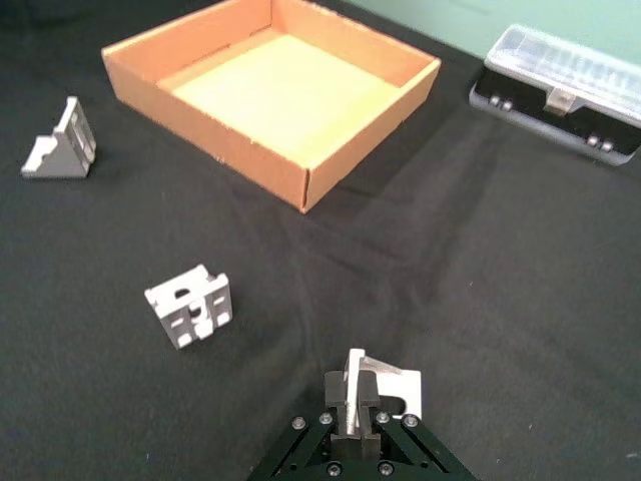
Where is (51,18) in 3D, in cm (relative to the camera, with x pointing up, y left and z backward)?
(22.5, 27.0, -39.5)

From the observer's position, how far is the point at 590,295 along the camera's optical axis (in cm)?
26.5

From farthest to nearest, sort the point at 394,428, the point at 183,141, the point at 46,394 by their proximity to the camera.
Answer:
the point at 183,141 > the point at 46,394 > the point at 394,428

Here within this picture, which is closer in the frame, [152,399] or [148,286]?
[152,399]

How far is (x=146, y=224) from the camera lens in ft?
0.84

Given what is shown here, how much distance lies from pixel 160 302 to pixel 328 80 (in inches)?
10.69

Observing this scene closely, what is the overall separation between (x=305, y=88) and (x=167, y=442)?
12.09 inches

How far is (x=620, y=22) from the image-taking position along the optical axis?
57.0cm

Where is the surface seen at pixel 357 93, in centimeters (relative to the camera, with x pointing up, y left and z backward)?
(14.1, -3.6, -37.5)

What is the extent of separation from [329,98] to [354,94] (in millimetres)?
26

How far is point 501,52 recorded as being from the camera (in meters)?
0.36

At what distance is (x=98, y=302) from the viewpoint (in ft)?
0.72

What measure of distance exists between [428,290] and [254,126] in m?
0.19

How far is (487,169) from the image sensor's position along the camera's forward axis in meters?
0.33

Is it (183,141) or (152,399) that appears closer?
(152,399)

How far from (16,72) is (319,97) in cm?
26.2

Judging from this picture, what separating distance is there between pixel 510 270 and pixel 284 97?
0.24 m

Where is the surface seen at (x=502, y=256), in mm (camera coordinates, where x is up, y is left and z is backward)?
(-10, -129, -277)

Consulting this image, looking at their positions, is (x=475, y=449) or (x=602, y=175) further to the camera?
(x=602, y=175)

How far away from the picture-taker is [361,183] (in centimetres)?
30.4

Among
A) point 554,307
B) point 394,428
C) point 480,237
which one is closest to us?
point 394,428

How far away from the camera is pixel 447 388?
214mm

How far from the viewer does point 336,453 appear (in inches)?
5.18
